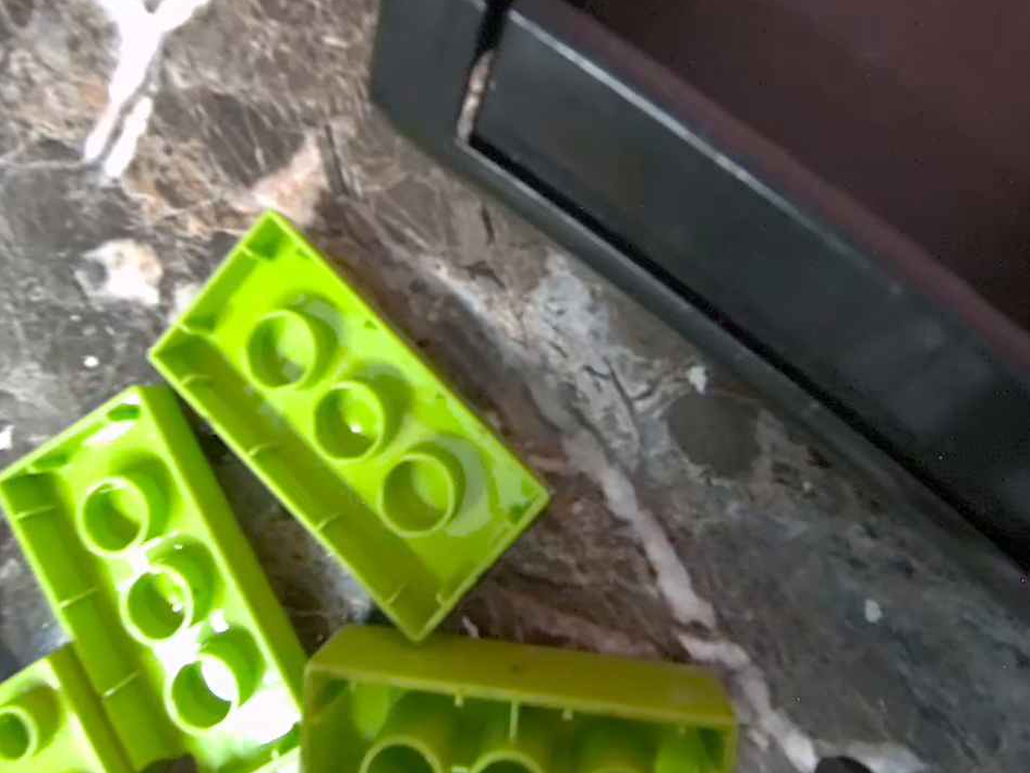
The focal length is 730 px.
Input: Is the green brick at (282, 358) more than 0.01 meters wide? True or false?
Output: true
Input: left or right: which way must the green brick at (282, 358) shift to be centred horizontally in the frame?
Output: right
